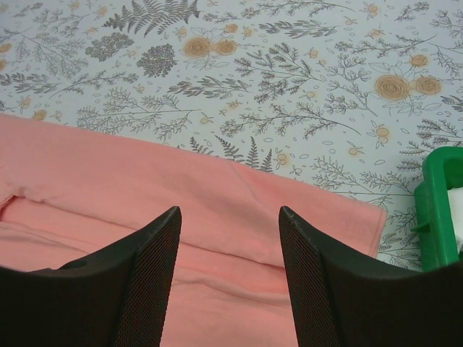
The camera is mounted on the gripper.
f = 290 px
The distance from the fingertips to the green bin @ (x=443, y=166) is 7.7 inches.
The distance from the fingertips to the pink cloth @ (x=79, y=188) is 9.6 inches.
